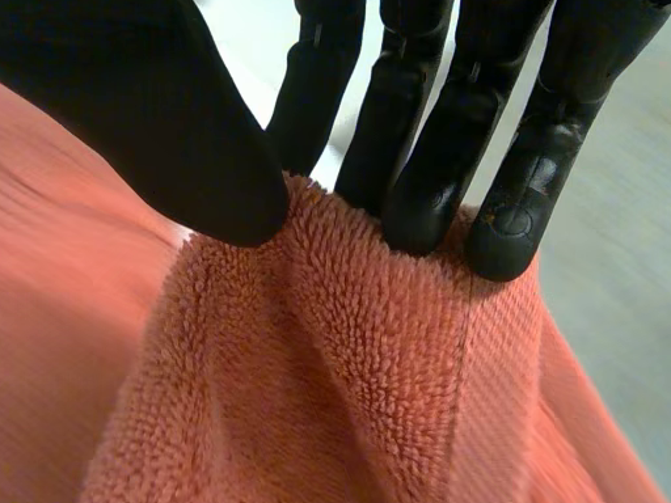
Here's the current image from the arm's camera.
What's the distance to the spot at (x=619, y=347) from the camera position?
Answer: From the viewpoint of this photo, the spot at (x=619, y=347) is 548 mm away.
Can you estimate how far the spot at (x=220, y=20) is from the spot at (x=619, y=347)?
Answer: The direct distance between the spot at (x=619, y=347) and the spot at (x=220, y=20) works out to 656 mm.
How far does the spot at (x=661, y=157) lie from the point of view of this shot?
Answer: The z-distance from the camera to the spot at (x=661, y=157) is 591 mm.
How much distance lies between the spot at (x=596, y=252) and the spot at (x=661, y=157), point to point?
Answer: The Euclidean distance from the spot at (x=596, y=252) to the spot at (x=661, y=157) measures 131 mm.
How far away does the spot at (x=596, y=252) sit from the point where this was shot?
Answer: Along the camera's viewing axis, the spot at (x=596, y=252) is 595 mm out.
